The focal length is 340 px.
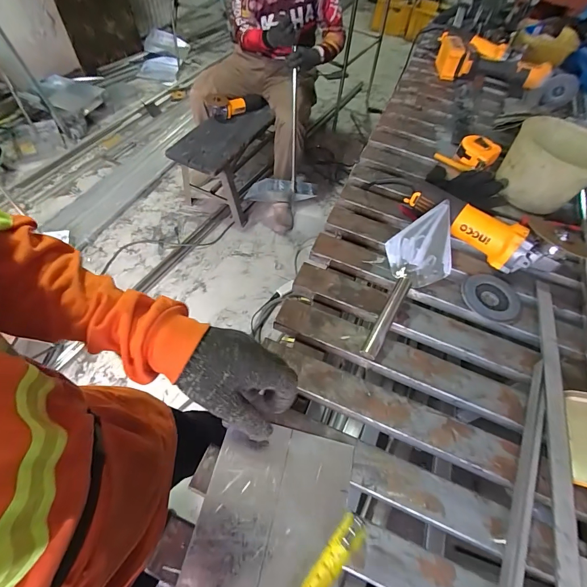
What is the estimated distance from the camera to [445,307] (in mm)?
553

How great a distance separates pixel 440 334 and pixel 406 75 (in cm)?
87.1

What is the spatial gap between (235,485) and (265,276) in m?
1.319

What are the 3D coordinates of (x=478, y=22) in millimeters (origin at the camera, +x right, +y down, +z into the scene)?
(656, -958, 1195)

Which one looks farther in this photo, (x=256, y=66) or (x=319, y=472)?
(x=256, y=66)

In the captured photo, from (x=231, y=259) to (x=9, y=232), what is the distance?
4.554ft

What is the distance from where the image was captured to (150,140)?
84.02 inches

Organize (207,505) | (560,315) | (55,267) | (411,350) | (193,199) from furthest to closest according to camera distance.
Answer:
(193,199), (560,315), (411,350), (207,505), (55,267)

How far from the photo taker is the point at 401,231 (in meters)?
0.563

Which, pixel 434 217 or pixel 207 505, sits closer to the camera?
pixel 207 505

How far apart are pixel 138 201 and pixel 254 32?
0.997 metres

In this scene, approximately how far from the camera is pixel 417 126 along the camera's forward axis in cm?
83.5

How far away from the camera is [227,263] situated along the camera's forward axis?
5.496 ft

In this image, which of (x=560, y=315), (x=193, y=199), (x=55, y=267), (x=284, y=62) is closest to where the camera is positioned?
(x=55, y=267)

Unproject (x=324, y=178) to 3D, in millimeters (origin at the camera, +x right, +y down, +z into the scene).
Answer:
(195, -723, 2122)

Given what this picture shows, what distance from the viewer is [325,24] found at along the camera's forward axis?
5.165 feet

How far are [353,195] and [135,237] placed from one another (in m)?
1.381

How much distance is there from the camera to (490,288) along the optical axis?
560mm

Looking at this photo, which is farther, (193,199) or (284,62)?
(193,199)

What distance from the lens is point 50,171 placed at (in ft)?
6.408

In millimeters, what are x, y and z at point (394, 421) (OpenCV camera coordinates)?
(129, 163, 428)

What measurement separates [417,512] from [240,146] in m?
1.531

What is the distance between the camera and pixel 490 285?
56.2cm
